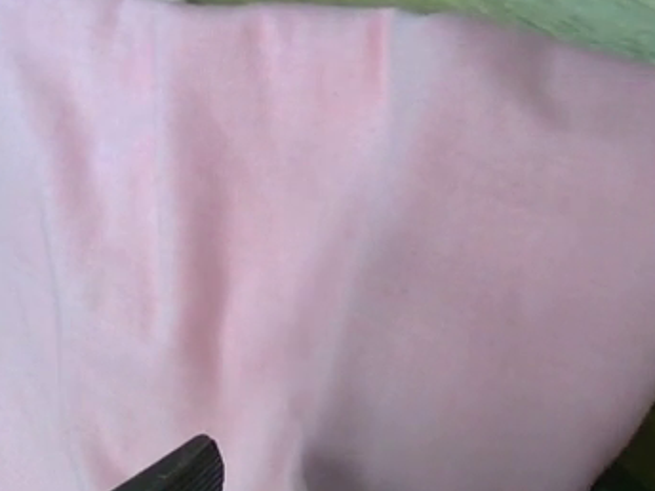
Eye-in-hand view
Verify: TCP axis passes within 2.3 cm of the pink cloth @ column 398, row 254.
=> No.
how far do I still have to push forward to be even with the pink cloth
[cm]
=> 1.6 cm.
